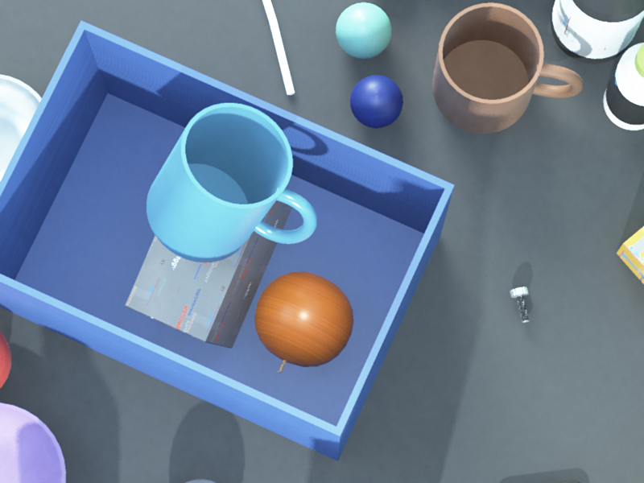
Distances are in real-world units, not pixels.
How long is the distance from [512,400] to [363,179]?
0.22m

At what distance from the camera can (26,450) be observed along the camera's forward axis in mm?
1587

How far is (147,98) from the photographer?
5.272 feet

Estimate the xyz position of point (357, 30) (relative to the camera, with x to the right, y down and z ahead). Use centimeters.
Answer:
(2.8, -16.9, 162.0)

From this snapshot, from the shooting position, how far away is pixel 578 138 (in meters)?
1.65

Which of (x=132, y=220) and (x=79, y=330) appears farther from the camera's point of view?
(x=132, y=220)

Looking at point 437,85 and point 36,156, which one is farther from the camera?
point 437,85

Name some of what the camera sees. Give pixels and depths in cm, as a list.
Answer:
- mug (232, 172): 152.7 cm
- bolt (521, 302): 160.8 cm

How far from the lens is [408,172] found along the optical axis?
4.810 feet

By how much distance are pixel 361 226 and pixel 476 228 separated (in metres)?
0.09

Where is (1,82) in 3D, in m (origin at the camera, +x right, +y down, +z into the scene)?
(-0.259, -0.128, 1.632)

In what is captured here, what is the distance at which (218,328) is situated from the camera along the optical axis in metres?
1.55

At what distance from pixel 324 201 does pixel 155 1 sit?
8.68 inches

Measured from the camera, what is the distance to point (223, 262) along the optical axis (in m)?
1.53

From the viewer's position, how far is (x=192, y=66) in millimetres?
1659

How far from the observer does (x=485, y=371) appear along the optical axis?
5.270 feet

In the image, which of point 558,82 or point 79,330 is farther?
point 558,82

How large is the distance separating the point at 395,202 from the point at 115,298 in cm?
23.9
